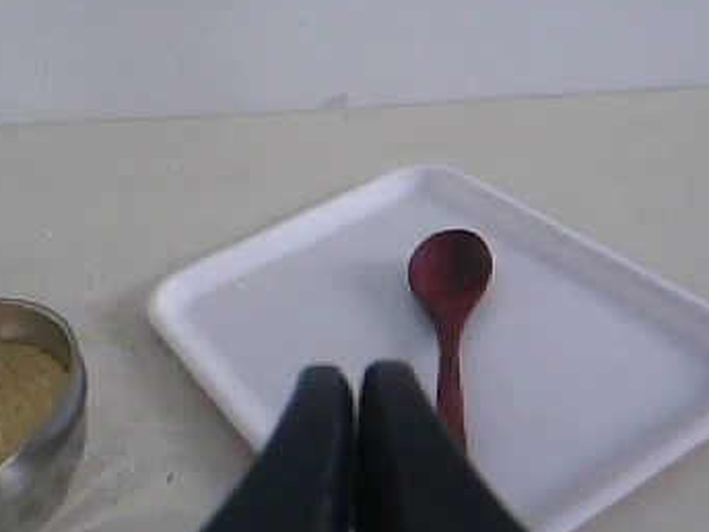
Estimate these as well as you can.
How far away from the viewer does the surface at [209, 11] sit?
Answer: Maybe 69.1 centimeters.
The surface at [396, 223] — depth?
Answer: I'd say 57.0 centimeters.
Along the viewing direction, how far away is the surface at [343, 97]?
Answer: 70.9 centimeters from the camera.
